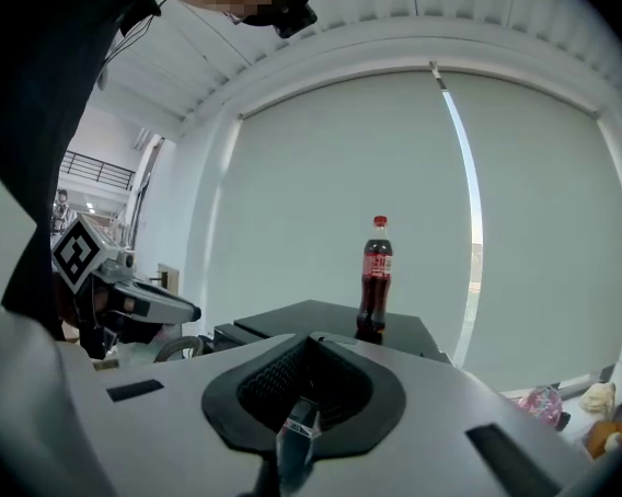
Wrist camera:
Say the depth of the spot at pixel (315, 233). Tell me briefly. The estimated depth of the spot at pixel (315, 233) from the camera is 33.8 inches.
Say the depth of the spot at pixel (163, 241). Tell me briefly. The estimated depth of the spot at pixel (163, 241) from the camera is 53.3 inches.
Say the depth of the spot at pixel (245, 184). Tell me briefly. The estimated depth of the spot at pixel (245, 184) from the camera is 45.5 inches.
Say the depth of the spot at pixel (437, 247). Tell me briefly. The estimated depth of the spot at pixel (437, 247) from the camera is 23.8 inches.
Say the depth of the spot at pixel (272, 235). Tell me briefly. The estimated depth of the spot at pixel (272, 235) from the camera is 38.6 inches.
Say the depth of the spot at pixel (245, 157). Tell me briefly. The estimated depth of the spot at pixel (245, 157) from the camera is 47.7 inches.
